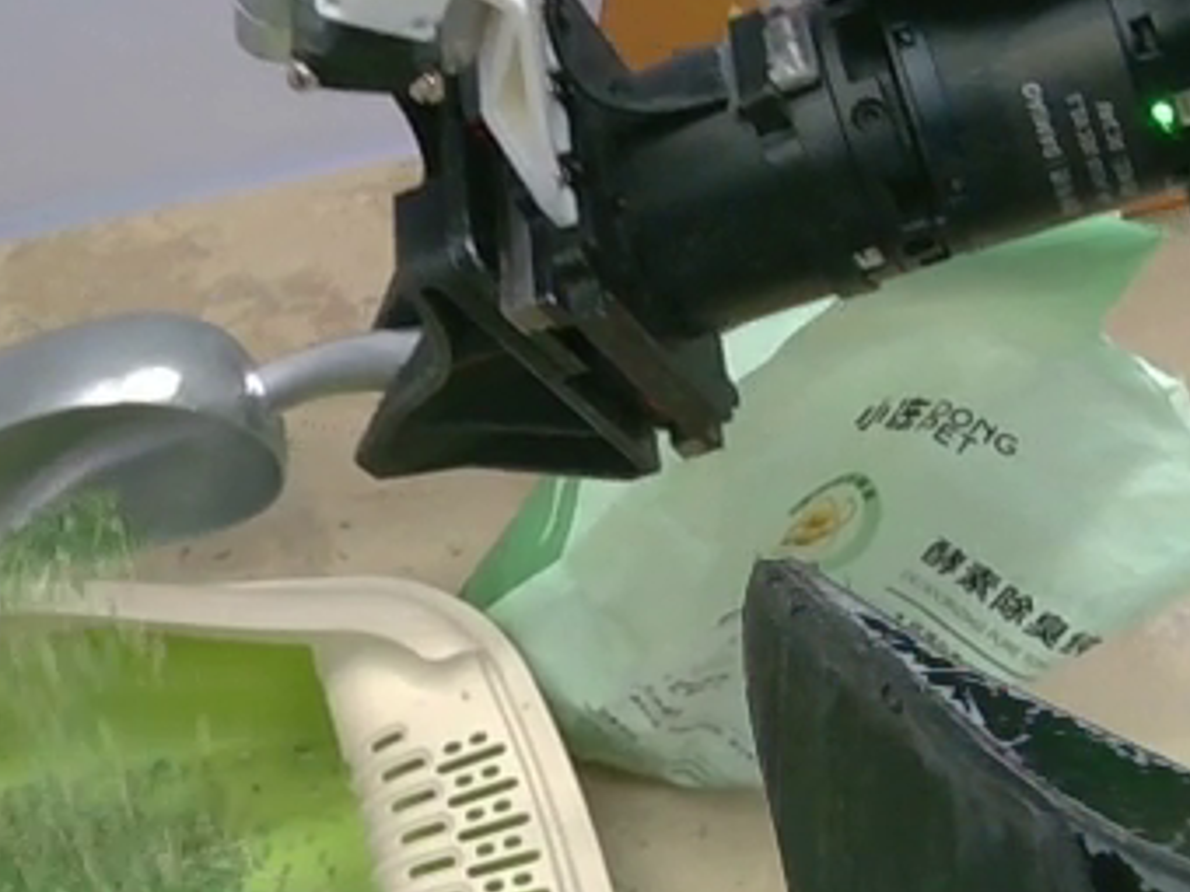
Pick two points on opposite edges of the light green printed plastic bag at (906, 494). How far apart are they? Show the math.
Physical span ~ 24.1 cm
Endpoints: (528, 649), (1176, 385)
Span in pixels = sqrt((1176 - 528)**2 + (649 - 385)**2) = 700 px
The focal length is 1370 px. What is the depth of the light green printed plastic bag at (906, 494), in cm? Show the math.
Distance = focal length * physical span / span in pixels = 1370 * 24.1 / 700 = 47.2 cm
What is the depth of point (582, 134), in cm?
26.0
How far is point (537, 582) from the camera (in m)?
0.520
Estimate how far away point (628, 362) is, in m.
0.270
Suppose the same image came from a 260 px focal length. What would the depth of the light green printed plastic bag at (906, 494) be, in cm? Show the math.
Distance = focal length * physical span / span in pixels = 260 * 24.1 / 700 = 9.0 cm
